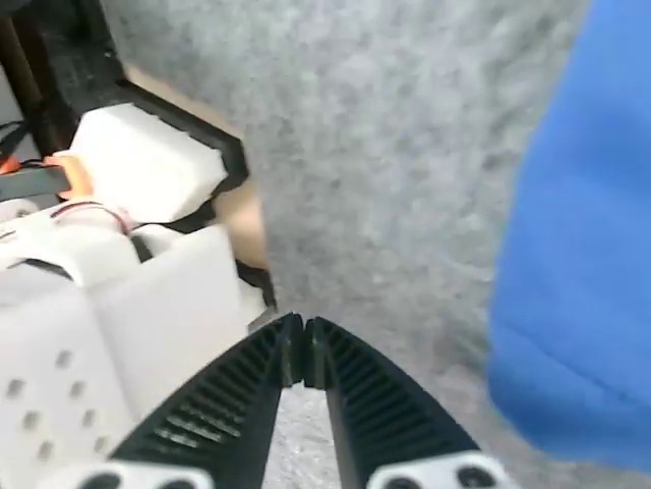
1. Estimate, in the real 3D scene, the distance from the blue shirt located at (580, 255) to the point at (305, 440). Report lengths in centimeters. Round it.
15 cm
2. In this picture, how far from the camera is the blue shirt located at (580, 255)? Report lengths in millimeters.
116 mm
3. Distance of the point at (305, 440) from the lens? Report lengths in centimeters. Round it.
21 cm
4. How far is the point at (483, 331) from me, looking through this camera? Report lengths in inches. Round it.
5 in
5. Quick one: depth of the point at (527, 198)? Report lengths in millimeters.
117 mm
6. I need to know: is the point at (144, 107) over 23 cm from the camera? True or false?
False
